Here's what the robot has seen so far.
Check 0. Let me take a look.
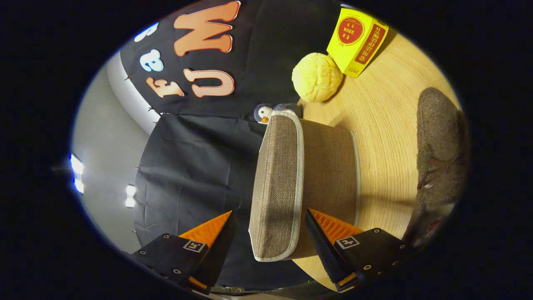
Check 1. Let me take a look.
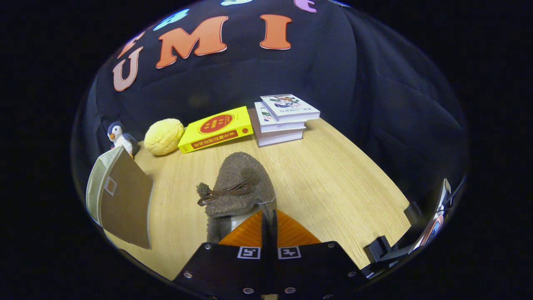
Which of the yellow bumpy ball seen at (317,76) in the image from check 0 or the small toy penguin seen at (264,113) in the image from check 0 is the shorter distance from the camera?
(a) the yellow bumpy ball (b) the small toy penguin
(a) the yellow bumpy ball
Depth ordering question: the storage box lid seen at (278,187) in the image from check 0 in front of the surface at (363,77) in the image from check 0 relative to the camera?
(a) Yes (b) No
(a) Yes
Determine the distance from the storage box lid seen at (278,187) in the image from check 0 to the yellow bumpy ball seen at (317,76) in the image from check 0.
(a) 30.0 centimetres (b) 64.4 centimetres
(a) 30.0 centimetres
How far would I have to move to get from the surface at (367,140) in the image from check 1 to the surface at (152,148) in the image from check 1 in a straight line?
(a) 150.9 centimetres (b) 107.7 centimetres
(b) 107.7 centimetres
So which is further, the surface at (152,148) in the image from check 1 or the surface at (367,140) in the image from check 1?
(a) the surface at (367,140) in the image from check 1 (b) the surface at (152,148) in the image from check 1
(a) the surface at (367,140) in the image from check 1
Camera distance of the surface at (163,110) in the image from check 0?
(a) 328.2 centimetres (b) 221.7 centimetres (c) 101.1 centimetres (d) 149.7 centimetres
(c) 101.1 centimetres
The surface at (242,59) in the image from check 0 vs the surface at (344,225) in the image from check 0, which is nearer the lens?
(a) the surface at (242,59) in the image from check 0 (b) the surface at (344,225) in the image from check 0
(b) the surface at (344,225) in the image from check 0
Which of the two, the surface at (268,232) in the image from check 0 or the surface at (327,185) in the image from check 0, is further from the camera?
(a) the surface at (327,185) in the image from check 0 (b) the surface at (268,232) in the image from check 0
(a) the surface at (327,185) in the image from check 0
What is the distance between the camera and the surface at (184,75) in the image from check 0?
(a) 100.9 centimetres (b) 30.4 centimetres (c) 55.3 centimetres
(c) 55.3 centimetres
